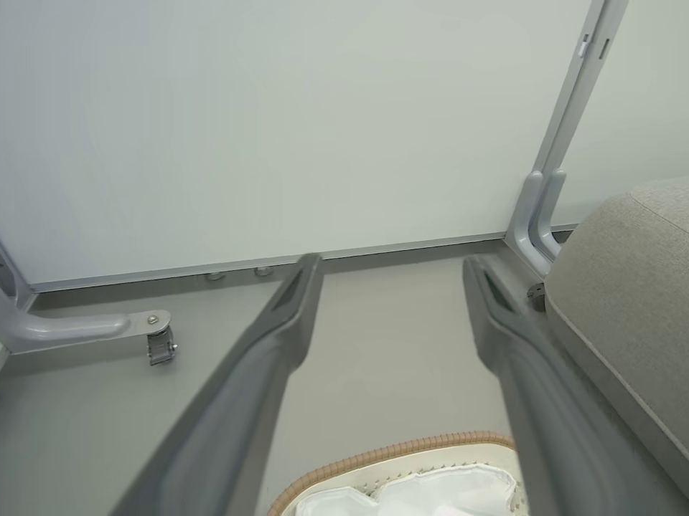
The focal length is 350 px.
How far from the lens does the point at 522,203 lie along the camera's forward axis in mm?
740

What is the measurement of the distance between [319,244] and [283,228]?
7.8 centimetres

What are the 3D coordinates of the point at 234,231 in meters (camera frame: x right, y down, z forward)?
(-0.190, -0.047, 0.639)

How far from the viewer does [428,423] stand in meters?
0.53

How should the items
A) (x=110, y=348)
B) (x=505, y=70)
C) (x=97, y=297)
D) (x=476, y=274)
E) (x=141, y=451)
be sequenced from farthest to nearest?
(x=97, y=297)
(x=110, y=348)
(x=505, y=70)
(x=141, y=451)
(x=476, y=274)

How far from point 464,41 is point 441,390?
1.835 ft

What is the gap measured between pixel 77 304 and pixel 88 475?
0.33 meters

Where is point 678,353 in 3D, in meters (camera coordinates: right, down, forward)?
(0.398, 0.116, 0.372)

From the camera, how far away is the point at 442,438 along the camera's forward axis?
363mm

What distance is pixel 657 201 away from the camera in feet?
1.40

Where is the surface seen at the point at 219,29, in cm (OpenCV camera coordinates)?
(-15.6, -29.0, 44.6)

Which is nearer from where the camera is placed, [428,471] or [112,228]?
[428,471]

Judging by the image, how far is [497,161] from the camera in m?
0.67

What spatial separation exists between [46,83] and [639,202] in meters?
0.79

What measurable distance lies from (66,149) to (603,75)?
2.962ft

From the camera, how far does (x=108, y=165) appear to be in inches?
20.61

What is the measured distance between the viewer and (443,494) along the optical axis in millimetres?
395

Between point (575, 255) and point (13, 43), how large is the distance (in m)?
0.79

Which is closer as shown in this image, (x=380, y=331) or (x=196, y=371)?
(x=196, y=371)

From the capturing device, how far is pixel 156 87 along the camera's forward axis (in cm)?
47.3

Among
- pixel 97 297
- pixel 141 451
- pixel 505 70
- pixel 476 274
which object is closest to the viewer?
pixel 476 274

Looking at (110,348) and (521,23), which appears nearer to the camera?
(521,23)

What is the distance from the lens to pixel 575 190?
2.554 feet
